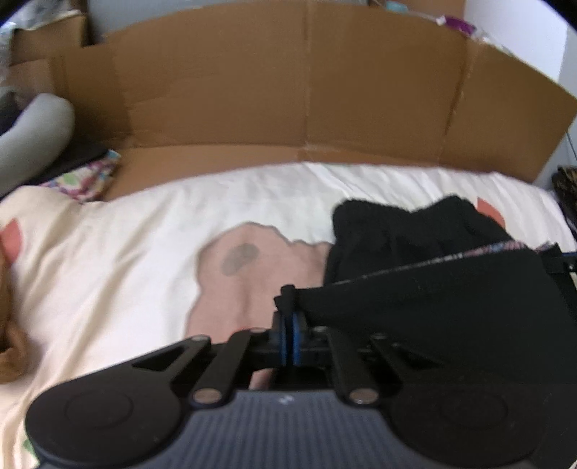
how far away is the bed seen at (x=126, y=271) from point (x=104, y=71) ~0.349 meters
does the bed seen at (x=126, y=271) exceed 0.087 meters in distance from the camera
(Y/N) Y
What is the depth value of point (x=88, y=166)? ~0.266 meters
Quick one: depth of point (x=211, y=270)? ~0.199 meters
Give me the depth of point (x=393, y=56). ~0.242 meters
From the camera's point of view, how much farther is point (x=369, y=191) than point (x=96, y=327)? ~0.098 meters
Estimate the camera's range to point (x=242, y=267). ~0.201 meters
